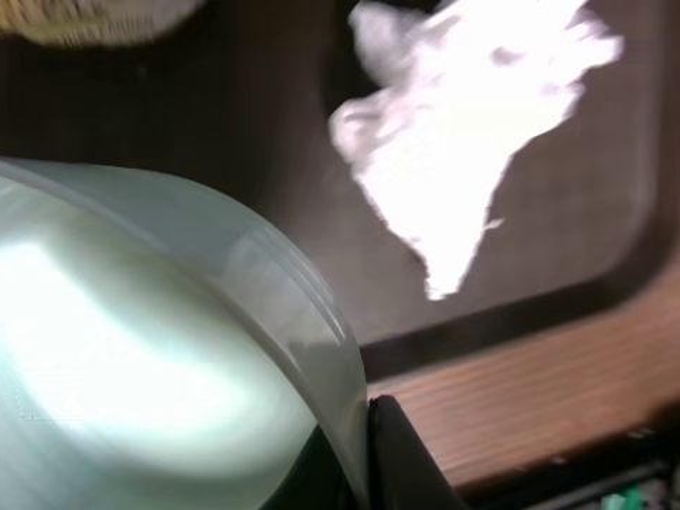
1. How far do you reckon the surface at (x=676, y=92) is from the surface at (x=582, y=315)?
A) 1 centimetre B) 5 centimetres C) 3 centimetres D) 11 centimetres
D
2. The surface at (x=676, y=92) is how far from the camera?
A) 19 centimetres B) 41 centimetres
A
3. The surface at (x=582, y=315) or the surface at (x=13, y=102): which one is farther away from the camera?
A) the surface at (x=582, y=315) B) the surface at (x=13, y=102)
A
4. Quick one: the surface at (x=679, y=245) or the surface at (x=395, y=129), which is farther out from the camera?
A) the surface at (x=395, y=129) B) the surface at (x=679, y=245)
B
5. Which one's nearer, the surface at (x=211, y=180) or the surface at (x=455, y=485)?
A) the surface at (x=211, y=180) B) the surface at (x=455, y=485)
A
6. how far between the surface at (x=211, y=180) and the surface at (x=395, y=129)
A) 2 centimetres B) 3 centimetres C) 14 centimetres D) 7 centimetres
D
